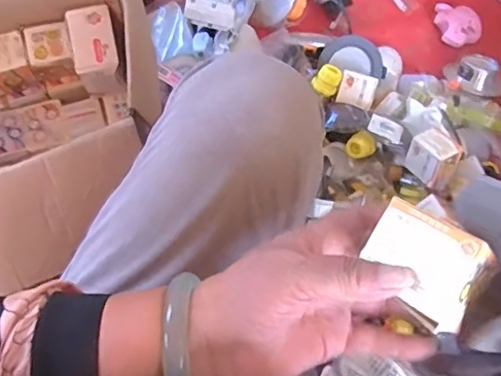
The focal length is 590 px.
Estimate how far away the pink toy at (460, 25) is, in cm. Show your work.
Opposite edges: (434, 25), (482, 25)
Actual size ≈ 8.0 cm
Apparent size = 482 - 434 = 48 px
Distance = focal length · actual size / apparent size = 590 · 8.0 / 48 = 98.3 cm
